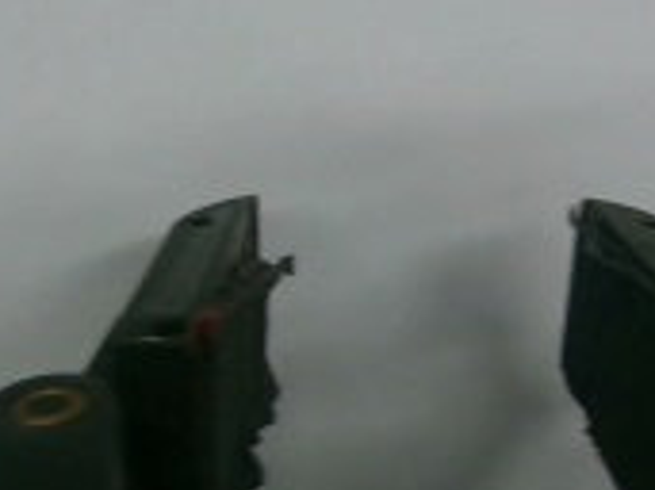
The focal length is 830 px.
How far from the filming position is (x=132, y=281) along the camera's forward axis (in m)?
0.117

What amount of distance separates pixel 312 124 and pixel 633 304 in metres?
0.063

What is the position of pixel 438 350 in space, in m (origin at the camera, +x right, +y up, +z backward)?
(0.015, -0.015, -0.115)

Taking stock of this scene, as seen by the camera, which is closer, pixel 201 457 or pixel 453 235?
pixel 201 457

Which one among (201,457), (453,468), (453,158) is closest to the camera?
(201,457)

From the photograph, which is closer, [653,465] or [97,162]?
[653,465]

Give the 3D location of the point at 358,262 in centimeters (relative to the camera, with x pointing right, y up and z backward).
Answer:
(0.4, -0.2, -12.0)

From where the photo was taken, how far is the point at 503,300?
11.9 centimetres

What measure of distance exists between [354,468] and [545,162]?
2.22 inches

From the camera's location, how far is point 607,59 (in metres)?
0.139

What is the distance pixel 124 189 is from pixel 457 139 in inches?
2.03

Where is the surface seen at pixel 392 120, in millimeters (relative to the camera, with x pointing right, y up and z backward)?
(10, 20, -131)

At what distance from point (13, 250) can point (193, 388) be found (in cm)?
5.6

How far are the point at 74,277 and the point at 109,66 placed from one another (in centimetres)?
3.7

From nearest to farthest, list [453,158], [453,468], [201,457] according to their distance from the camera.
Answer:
[201,457]
[453,468]
[453,158]

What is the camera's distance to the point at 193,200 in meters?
0.122

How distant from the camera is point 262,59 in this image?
13.5 cm

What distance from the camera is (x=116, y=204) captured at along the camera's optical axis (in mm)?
121

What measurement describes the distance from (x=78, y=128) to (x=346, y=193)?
4.2 cm

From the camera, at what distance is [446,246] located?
12.2 cm

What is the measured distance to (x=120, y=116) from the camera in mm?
128

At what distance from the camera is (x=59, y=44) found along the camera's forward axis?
13.3cm

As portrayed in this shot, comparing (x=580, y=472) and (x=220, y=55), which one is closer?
(x=580, y=472)
